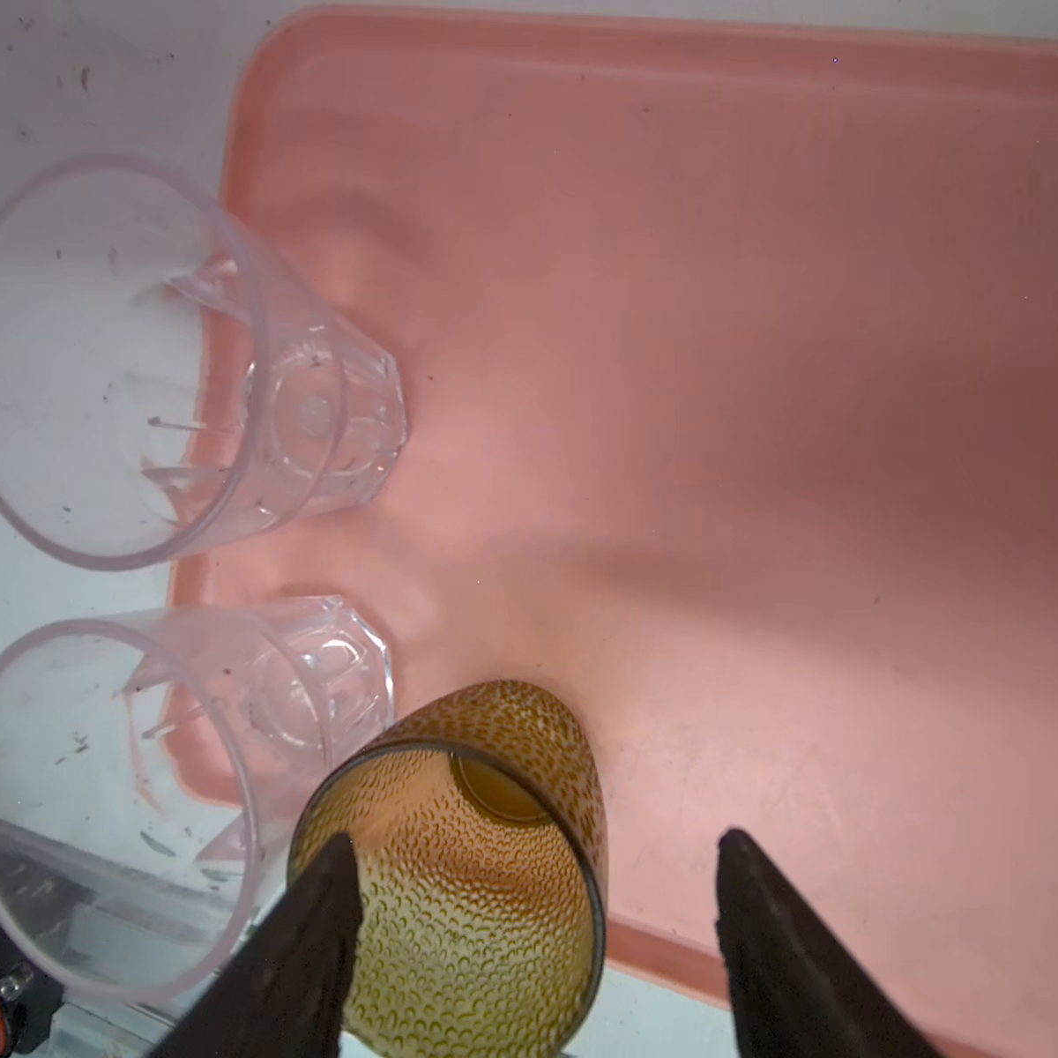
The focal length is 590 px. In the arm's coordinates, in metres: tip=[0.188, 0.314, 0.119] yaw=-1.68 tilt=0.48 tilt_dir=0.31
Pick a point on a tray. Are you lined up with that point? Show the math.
Tray: pixel (898, 350)
Going straight down, the gripper lands at: (602, 681)
Gap right in the picture ≈ 0.089 m
Gap up in the picture ≈ 0.098 m
Picture right, in the arm's axes = (cos(yaw), sin(yaw)) = (cos(-1.68), sin(-1.68)) = (-0.109, -0.994)
Picture up, in the arm's axes = (-sin(yaw), cos(yaw)) = (0.994, -0.109)
Move = gap right × picture right + gap up × picture up = 0.089 × (-0.109, -0.994) + 0.098 × (0.994, -0.109) = (0.088, -0.099) m
Target = tip + move = (0.188, 0.314) + (0.088, -0.099) = (0.276, 0.215) m
Distance to move = √(0.088² + (-0.099)²) = 0.132 m
Lined up (within 0.02 m)? 0.132 ≥ 0.02, so no
